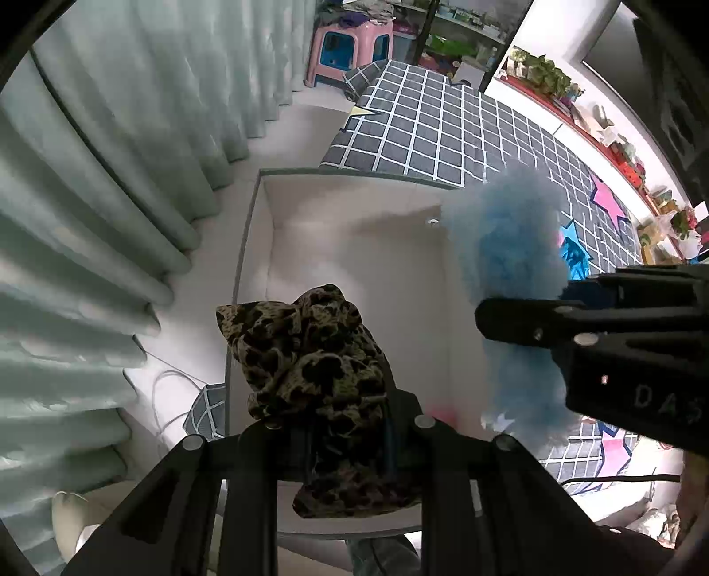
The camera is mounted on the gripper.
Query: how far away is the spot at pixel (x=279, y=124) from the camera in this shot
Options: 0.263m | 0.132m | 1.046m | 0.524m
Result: 1.046m
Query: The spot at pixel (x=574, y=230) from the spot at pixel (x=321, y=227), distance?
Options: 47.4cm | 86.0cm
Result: 47.4cm
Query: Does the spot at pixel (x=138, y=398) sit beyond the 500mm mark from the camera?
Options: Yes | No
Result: Yes
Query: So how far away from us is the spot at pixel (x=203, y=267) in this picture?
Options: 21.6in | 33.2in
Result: 33.2in
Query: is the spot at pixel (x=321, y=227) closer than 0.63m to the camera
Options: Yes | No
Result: Yes
